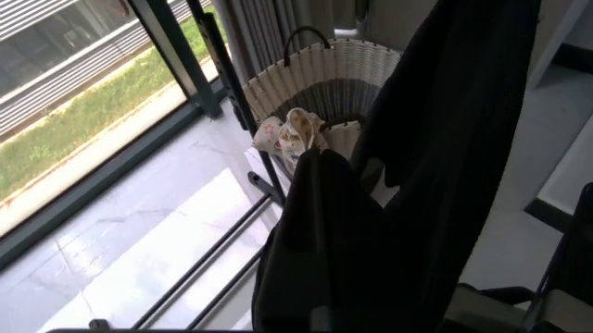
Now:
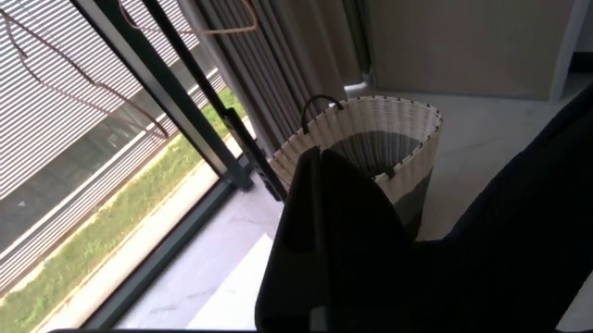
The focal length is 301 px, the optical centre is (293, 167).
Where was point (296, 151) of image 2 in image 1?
[272, 83]
